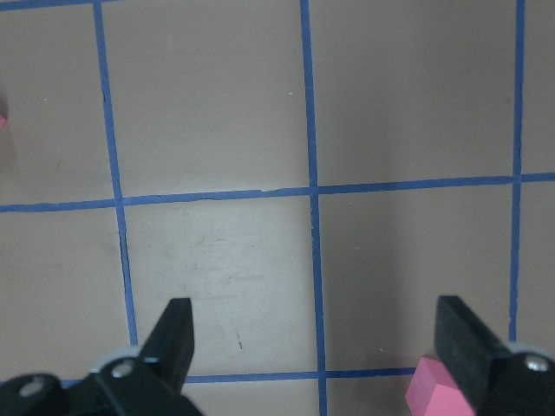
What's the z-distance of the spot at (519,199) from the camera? 48.2 cm
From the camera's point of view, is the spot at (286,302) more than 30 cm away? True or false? true
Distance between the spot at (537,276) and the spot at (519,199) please 9.8 cm
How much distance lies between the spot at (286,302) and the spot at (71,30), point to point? 41.1 cm
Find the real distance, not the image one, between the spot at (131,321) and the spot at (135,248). 9.7 cm
